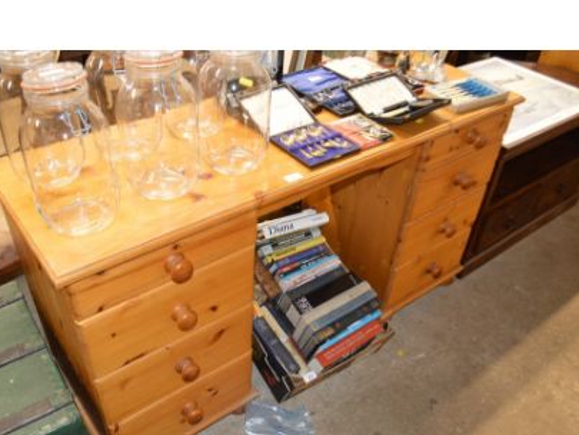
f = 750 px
Find the real distance, not the image one, between the box of books at [308, 306] and the plastic bag at [278, 431]. Tell me briefly.
It comes to 0.36 metres.
Is the bank of drawers at [169, 336] nearer than 1 metre to the camera or not?
no
What is the depth value of the hardback book at [330, 311]? Tell me briefly.
The depth is 2.11 metres.
Distance of the plastic bag at [278, 431] from the lens? Tell me briefly.
Looks like 2.10 metres.
Straight-line distance, the large clear glass jar at [67, 150] to the bank of drawers at [169, 336]? Tell me briefly.
Around 0.47 metres, point to point.
Between the large clear glass jar at [67, 150] and the box of books at [308, 306], which is further from where the shot was taken? Tell me briefly.
Probably the box of books.
Give me the depth of the spot at pixel [330, 169]. Tell me briefly.
About 1.70 metres.
Work out how far the boxed item on desk at [298, 128] is from the camera's viewpoint. Tell me briefly.
I'd say 1.81 metres.
